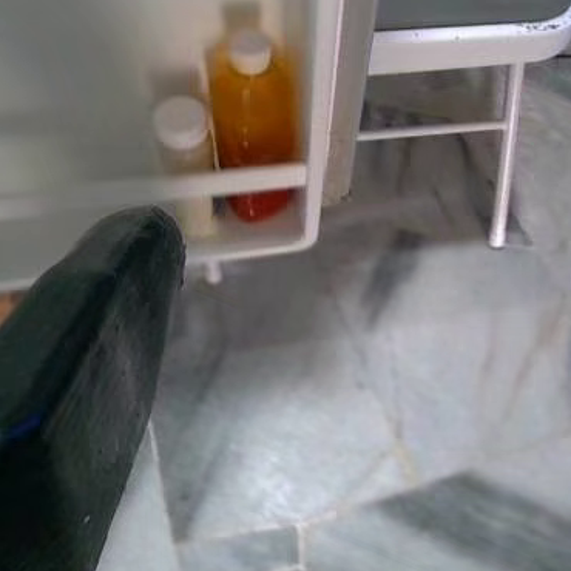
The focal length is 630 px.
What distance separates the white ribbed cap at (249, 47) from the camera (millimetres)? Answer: about 423 millimetres
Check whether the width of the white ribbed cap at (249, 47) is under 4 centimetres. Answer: yes
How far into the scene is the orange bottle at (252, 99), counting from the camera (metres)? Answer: about 0.45 metres
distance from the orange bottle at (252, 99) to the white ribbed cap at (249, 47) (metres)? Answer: about 0.04 metres
